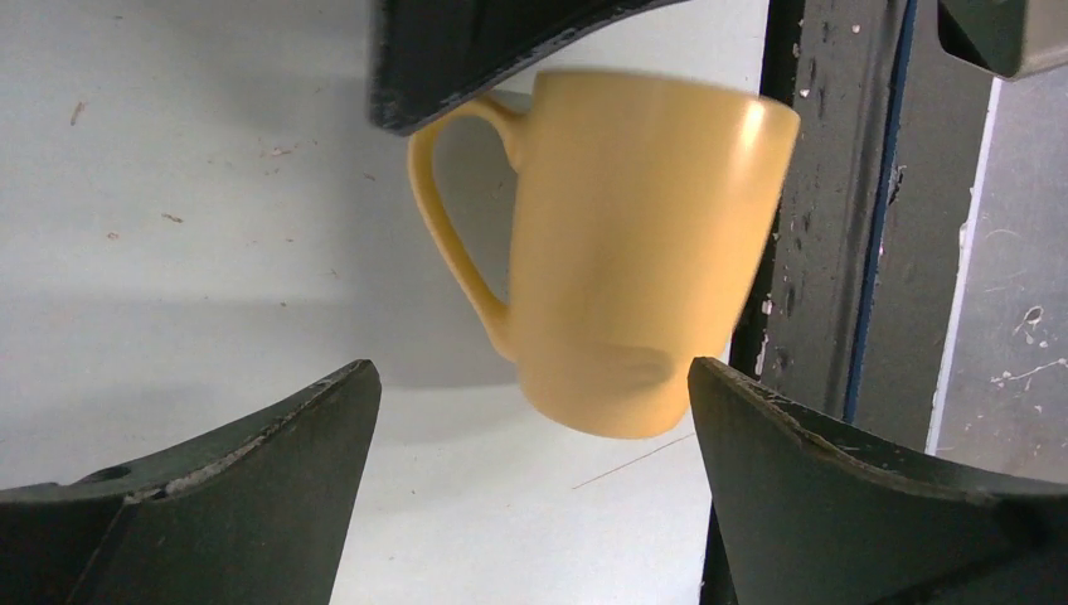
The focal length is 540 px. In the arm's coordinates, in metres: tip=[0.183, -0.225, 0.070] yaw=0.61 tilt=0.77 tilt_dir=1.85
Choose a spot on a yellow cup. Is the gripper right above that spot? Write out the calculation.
Yellow cup: at (650, 156)
Going straight down, the gripper lands at: (508, 351)
Gap right in the picture ≈ 0.026 m
Gap up in the picture ≈ 0.056 m
Picture right, in the arm's axes = (cos(yaw), sin(yaw)) = (cos(0.61), sin(0.61)) = (0.820, 0.573)
Picture up, in the arm's axes = (-sin(yaw), cos(yaw)) = (-0.573, 0.820)
Move = gap right · picture right + gap up · picture up = 0.026 · (0.820, 0.573) + 0.056 · (-0.573, 0.820) = (-0.011, 0.061) m
Goal = tip + move = (0.183, -0.225) + (-0.011, 0.061) = (0.172, -0.164) m
Distance to move = √((-0.011)² + 0.061²) = 0.062 m
Lined up (within 0.02 m)? 0.062 ≥ 0.02, so no
